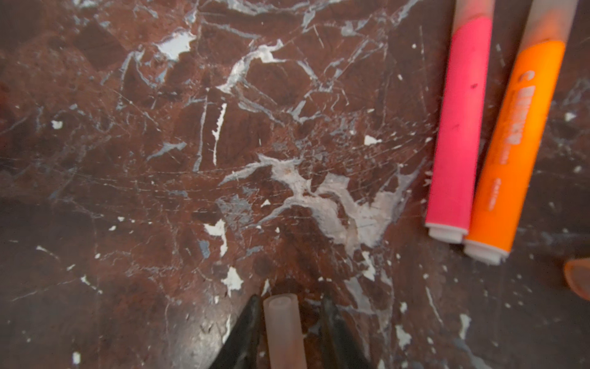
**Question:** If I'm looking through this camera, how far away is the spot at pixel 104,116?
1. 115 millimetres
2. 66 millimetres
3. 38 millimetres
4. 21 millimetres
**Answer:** 1

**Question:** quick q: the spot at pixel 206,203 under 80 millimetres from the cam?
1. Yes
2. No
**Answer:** 2

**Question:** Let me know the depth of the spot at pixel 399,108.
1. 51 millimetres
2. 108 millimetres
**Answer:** 2

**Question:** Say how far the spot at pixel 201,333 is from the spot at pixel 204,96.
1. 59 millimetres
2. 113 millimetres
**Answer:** 2

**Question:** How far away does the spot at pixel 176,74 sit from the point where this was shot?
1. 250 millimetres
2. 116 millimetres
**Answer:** 2

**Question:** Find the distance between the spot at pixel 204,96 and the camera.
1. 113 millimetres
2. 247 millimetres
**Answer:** 1

